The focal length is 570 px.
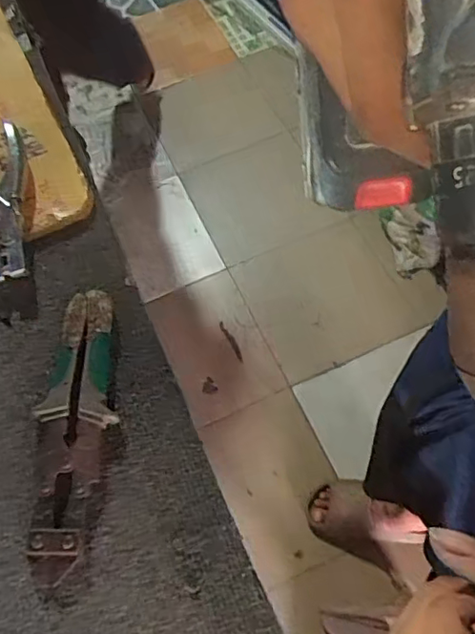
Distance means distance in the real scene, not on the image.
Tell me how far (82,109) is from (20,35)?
53.87 inches

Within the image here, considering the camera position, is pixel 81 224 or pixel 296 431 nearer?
pixel 81 224

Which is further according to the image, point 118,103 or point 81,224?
point 118,103

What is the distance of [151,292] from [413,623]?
4.773ft

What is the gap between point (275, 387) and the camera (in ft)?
5.01

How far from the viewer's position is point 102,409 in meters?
0.41

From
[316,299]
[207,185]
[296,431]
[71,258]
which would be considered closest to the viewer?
[71,258]

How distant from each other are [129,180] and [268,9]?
36.35 inches

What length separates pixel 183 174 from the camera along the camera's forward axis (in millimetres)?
1843

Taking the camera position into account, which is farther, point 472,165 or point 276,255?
point 276,255

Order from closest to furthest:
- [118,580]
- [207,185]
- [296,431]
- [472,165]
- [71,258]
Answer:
[472,165] < [118,580] < [71,258] < [296,431] < [207,185]

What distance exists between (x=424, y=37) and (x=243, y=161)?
1797mm

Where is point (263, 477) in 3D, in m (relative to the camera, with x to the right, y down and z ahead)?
(0.064, 0.394, 1.411)

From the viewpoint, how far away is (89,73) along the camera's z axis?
1714mm

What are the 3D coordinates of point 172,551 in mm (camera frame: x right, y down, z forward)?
(-43, 155, 380)

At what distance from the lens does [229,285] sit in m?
1.66

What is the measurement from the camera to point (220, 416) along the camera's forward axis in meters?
1.48

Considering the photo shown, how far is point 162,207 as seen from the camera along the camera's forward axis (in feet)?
5.83

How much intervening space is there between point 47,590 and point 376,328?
4.463 feet

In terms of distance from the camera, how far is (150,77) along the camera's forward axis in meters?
1.92

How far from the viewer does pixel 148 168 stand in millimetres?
1837

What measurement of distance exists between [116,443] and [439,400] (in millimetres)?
246

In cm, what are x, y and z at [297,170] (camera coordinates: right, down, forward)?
(19.9, -49.1, 191.9)
